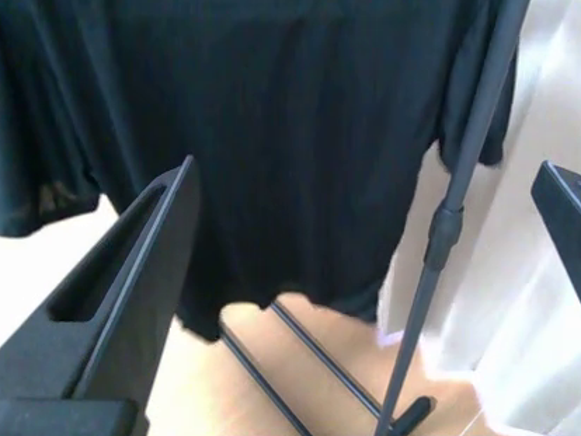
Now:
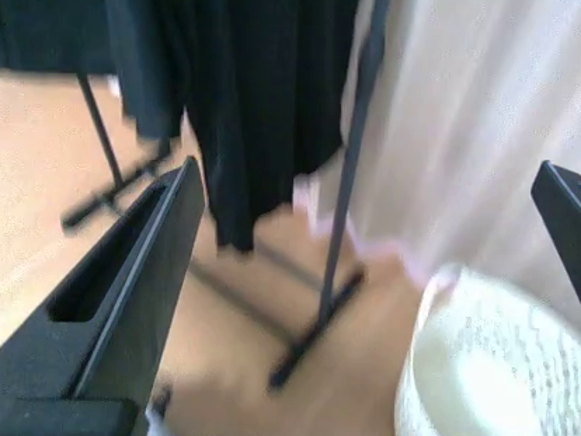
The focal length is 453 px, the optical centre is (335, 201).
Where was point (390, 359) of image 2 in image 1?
out of view
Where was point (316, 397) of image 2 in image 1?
out of view
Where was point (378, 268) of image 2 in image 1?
[449, 400]
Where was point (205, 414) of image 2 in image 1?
out of view
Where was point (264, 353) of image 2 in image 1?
out of view
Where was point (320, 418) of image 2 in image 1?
out of view
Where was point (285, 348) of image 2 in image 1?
out of view
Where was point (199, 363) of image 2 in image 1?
out of view
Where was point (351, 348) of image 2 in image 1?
out of view
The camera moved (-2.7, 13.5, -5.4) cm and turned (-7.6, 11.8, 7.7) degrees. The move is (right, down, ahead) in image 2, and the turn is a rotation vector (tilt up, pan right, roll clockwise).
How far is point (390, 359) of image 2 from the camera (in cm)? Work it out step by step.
Same point in image 1: out of view, so can't triangulate
Depth by eye ≈ 113.1 cm
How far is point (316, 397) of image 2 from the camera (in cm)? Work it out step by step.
Same point in image 1: out of view, so can't triangulate
Depth by eye ≈ 105.6 cm
